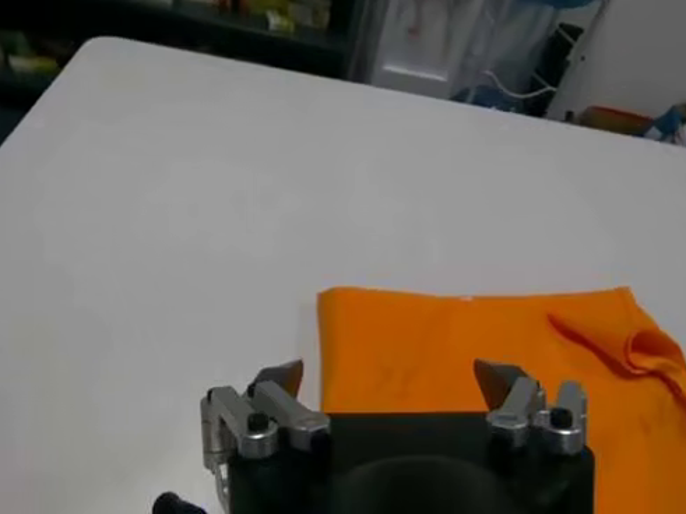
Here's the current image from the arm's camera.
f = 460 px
**how about the spot at pixel (424, 222), is it farther than 100 centimeters from the camera
Reply YES or NO.**
NO

**how about the spot at pixel (496, 136), is it farther than 24 centimeters from the camera
Reply YES or NO.**
YES

**how about the spot at pixel (9, 316), is it farther than 20 centimeters from the camera
Reply YES or NO.**
YES

